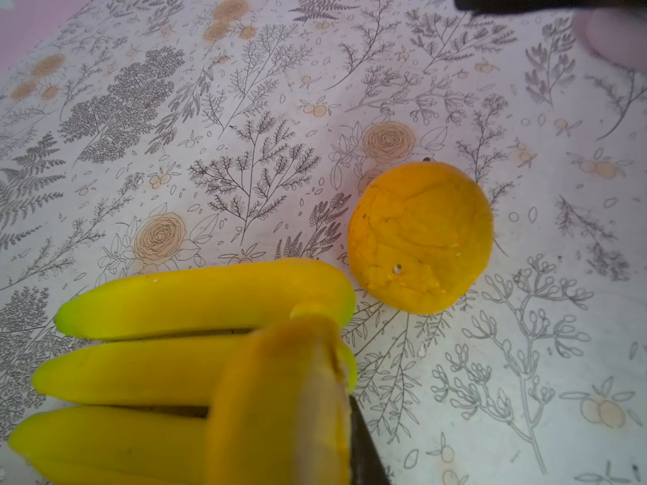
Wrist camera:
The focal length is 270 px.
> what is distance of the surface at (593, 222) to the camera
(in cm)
Close to 16.3 centimeters.
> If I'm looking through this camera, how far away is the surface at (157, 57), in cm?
Roughly 30.0 centimeters from the viewpoint.
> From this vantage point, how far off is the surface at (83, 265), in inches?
Somewhere near 7.7 inches.
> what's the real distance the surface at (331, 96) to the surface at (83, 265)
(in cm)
Around 22.8 centimeters, point to point.
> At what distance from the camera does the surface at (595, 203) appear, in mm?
168 millimeters from the camera.
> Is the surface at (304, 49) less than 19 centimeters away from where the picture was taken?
no
